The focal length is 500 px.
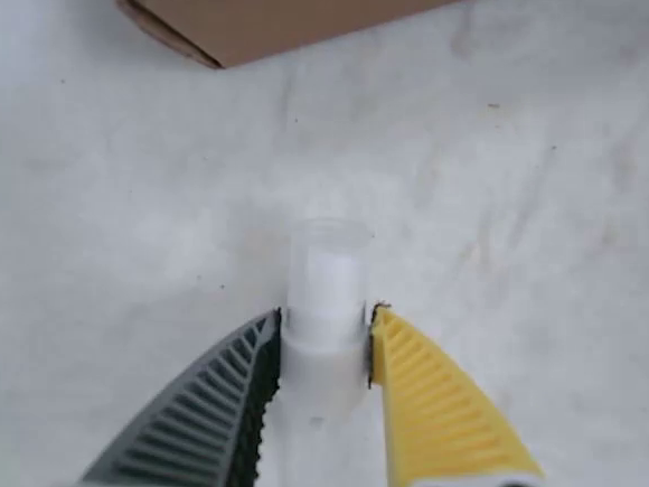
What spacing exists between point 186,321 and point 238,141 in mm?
64

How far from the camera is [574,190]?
160 millimetres

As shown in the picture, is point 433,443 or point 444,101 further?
point 444,101

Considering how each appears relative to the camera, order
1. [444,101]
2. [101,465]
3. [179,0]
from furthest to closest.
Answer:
[444,101] > [179,0] > [101,465]

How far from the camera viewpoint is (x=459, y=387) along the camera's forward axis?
0.104 metres

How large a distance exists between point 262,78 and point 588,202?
4.53 inches

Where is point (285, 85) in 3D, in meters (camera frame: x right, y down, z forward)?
(-0.013, -0.055, 0.176)

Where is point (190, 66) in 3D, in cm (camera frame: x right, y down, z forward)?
(-4.6, -6.1, 17.8)

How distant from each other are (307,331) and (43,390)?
11.5 cm

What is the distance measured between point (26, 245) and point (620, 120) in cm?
20.7

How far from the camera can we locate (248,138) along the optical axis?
17.4cm

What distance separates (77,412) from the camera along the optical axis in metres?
0.180

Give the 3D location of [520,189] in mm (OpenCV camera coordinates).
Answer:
(63, -17, 162)

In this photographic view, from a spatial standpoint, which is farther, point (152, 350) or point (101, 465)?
point (152, 350)

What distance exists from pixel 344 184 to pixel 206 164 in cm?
4.8

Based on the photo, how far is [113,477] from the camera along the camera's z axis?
83 millimetres

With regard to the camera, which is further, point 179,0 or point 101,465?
point 179,0

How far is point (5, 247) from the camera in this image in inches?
7.40

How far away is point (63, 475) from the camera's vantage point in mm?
182

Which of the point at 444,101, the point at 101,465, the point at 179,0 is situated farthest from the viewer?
the point at 444,101

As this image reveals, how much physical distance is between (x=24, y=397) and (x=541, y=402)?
0.584ft

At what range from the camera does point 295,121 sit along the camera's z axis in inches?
6.80

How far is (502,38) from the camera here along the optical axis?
16.3cm
